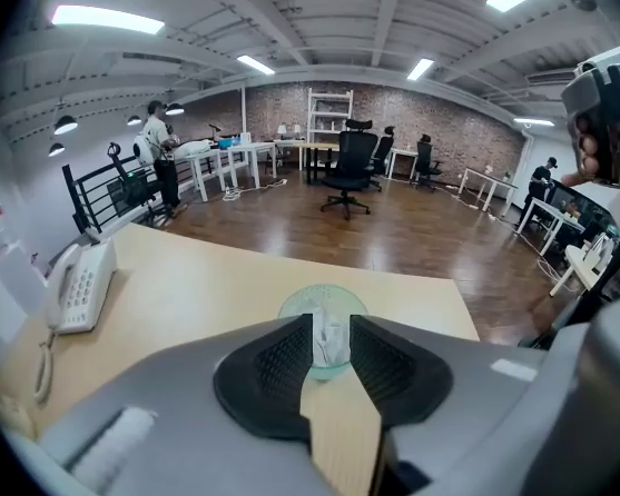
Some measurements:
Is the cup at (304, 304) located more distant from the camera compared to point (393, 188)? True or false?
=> false
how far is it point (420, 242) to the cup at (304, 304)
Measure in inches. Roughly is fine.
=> 76in
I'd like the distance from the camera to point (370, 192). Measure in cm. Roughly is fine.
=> 281cm
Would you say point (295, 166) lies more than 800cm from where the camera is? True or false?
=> false
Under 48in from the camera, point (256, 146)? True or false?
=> false
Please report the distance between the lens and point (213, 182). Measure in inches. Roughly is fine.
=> 131in
